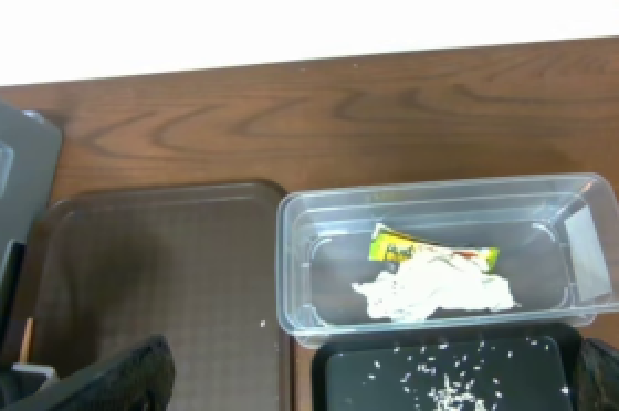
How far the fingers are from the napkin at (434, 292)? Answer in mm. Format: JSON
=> {"value_mm": 343}
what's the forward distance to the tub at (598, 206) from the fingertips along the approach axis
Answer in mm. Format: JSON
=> {"value_mm": 298}
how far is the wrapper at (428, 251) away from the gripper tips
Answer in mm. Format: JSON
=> {"value_mm": 354}
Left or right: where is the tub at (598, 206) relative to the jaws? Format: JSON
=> {"value": "right"}
